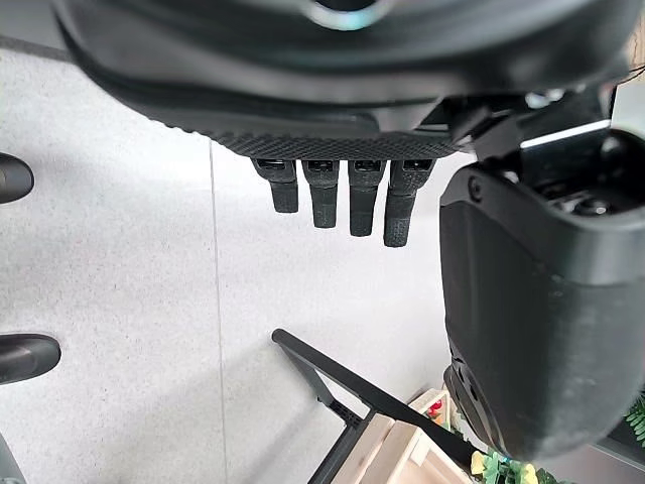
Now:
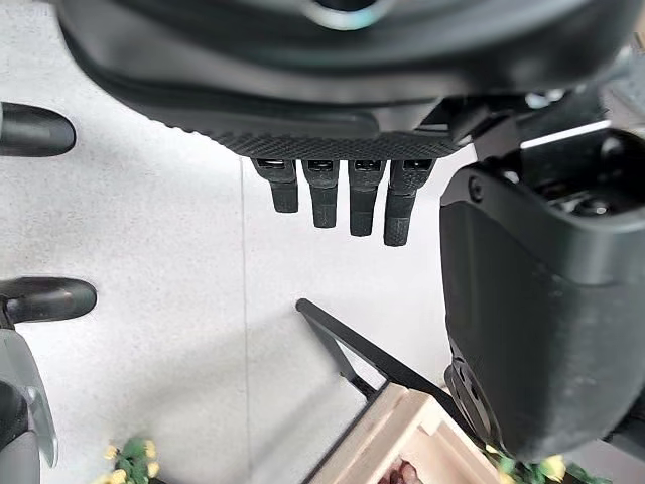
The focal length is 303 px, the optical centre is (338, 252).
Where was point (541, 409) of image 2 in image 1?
on the gripper
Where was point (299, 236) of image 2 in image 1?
[275, 266]
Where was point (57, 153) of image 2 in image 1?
[15, 200]
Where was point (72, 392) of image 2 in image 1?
[36, 456]
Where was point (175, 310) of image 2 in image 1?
[146, 356]
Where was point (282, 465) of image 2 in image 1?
out of view
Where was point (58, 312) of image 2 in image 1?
[19, 372]
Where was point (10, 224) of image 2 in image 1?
out of view
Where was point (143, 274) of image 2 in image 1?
[111, 322]
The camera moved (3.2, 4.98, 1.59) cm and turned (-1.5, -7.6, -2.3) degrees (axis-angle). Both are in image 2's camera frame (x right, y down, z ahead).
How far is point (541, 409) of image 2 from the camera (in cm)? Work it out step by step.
Match in image 1: it moves with the camera, so can't triangulate
Estimated depth: about 6.0 cm
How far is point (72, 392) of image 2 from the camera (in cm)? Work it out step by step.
Match in image 1: (36, 456)
Lens distortion: too large to triangulate
Estimated depth: about 50.0 cm
